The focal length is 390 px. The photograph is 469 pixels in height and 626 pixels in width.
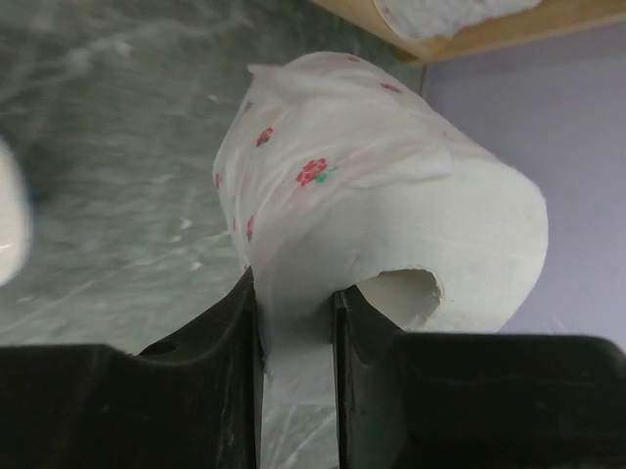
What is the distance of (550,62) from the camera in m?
0.428

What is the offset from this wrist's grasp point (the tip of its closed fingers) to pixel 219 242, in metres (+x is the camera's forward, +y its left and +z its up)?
(0.218, 0.093, 0.006)

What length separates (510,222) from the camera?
11.4cm

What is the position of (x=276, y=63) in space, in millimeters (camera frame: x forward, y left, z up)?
(372, 43, 164)

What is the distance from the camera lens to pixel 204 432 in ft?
0.217

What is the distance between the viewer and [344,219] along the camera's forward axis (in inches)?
4.00

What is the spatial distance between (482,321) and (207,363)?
108 millimetres

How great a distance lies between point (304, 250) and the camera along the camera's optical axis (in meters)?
0.105

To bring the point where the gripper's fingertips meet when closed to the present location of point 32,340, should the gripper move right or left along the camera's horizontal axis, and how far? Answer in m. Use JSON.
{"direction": "left", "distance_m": 0.022}

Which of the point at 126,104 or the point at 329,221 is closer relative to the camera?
the point at 329,221

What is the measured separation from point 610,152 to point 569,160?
0.036m

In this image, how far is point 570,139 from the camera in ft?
1.337

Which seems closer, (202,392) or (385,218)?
(202,392)

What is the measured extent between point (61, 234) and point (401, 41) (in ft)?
1.142

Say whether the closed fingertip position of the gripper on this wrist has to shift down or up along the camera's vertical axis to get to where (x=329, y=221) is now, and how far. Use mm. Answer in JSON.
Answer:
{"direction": "up", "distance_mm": 20}

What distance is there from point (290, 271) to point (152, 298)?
27.4cm

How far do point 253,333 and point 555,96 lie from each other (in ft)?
1.492

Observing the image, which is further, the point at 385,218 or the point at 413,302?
the point at 413,302

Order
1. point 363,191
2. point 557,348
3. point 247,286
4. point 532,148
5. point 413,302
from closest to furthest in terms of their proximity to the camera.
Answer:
1. point 557,348
2. point 363,191
3. point 247,286
4. point 413,302
5. point 532,148

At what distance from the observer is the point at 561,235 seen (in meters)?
0.408

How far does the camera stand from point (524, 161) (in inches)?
17.42

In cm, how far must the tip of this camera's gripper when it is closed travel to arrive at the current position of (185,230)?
23.0

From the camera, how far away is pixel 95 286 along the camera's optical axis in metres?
0.310

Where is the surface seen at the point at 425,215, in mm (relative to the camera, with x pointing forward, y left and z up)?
(105, -29, 4)

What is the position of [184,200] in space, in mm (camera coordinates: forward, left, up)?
(342, 121, 28)

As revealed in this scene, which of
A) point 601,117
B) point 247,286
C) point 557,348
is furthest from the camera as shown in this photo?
point 601,117

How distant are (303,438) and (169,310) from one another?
9.97 inches
